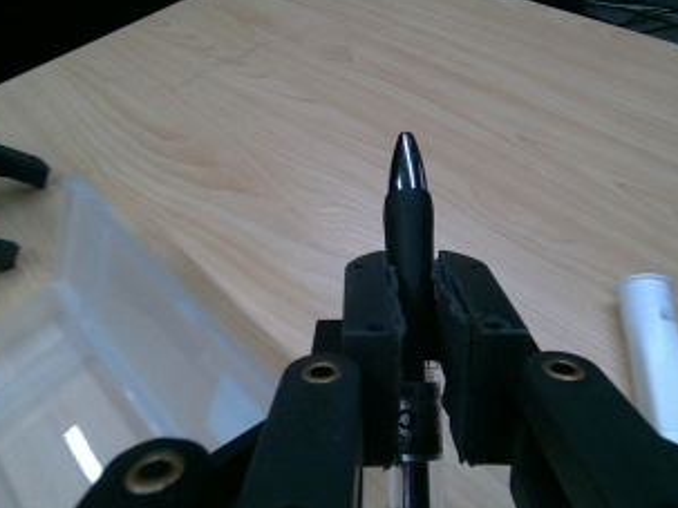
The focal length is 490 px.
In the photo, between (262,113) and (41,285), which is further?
(262,113)

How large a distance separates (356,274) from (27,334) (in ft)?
0.89

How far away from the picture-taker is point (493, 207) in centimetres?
30.4

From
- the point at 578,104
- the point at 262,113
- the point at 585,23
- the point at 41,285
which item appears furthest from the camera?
the point at 585,23

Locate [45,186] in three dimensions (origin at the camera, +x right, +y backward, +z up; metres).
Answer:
(-0.217, -0.375, 0.050)

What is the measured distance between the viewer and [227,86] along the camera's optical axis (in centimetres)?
43.0

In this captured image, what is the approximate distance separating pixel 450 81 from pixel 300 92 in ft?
0.41

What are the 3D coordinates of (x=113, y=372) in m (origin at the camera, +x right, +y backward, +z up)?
(-0.120, -0.266, -0.064)

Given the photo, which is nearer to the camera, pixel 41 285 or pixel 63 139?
pixel 41 285

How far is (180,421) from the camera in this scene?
24.4 centimetres

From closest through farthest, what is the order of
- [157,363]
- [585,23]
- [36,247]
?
1. [157,363]
2. [36,247]
3. [585,23]

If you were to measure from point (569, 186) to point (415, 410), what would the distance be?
0.872 feet

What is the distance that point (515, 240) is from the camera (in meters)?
0.28

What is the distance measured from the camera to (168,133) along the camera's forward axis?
396mm

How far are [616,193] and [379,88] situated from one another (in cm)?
20.2

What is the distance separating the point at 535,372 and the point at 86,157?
0.40 metres

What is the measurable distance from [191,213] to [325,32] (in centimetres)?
24.5

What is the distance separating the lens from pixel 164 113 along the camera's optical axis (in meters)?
0.41

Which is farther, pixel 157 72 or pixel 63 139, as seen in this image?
pixel 157 72

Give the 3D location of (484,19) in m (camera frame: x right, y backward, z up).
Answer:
(0.138, -0.452, 0.223)

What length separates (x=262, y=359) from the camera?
0.26 meters

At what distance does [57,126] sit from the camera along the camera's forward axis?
0.42 m

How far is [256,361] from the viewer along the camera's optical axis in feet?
0.85
